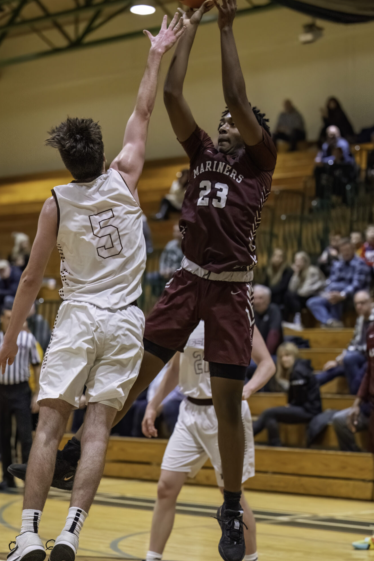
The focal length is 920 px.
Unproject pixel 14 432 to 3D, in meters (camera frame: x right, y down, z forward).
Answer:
(-2.04, 1.80, 10.98)

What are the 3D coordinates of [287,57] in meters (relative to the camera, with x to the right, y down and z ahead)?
(2.04, -4.52, 18.73)

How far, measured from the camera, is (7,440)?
9.23 m

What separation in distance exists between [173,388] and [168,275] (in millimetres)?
6927

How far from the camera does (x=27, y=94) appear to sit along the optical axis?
2313 cm

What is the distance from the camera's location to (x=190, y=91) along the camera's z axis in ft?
65.4

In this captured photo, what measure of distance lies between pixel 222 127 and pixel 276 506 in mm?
4884

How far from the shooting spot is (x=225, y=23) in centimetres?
411

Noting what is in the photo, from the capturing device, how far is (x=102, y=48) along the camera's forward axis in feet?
70.8

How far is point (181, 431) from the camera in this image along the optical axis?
5375 millimetres

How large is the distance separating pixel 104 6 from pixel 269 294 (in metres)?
9.67

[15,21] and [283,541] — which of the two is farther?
[15,21]

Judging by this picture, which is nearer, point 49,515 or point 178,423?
point 178,423

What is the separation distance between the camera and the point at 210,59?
64.4ft

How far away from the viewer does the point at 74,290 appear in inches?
155

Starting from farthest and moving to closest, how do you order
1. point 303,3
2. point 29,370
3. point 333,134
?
point 333,134
point 303,3
point 29,370

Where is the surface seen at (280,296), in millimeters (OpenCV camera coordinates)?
(1249, 219, 12302)

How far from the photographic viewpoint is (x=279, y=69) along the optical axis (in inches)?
741

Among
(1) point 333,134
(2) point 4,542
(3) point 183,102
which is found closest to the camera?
(3) point 183,102

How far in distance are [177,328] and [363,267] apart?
759 centimetres

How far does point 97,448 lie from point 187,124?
63.0 inches

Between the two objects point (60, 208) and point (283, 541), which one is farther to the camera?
point (283, 541)

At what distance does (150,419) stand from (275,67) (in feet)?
47.7
